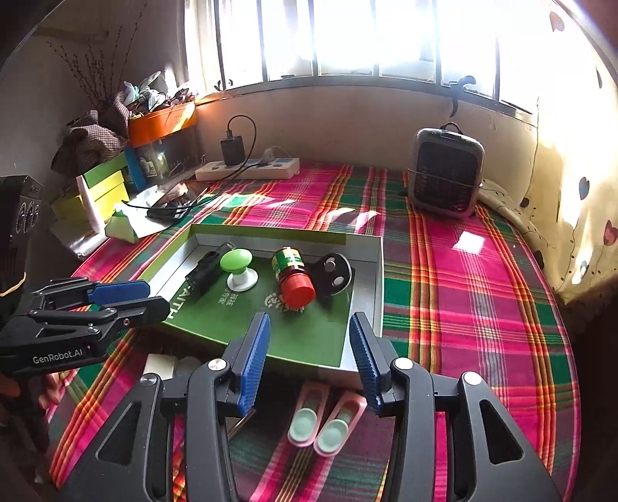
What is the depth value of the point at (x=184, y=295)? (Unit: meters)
0.236 m.

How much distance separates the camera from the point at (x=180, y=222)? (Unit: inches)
14.5 in.

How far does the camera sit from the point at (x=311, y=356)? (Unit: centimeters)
18.0 cm.

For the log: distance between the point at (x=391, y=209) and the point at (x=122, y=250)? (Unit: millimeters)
463 mm.

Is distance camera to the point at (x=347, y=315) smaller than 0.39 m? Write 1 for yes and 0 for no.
1

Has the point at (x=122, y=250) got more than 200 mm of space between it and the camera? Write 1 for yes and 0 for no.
1

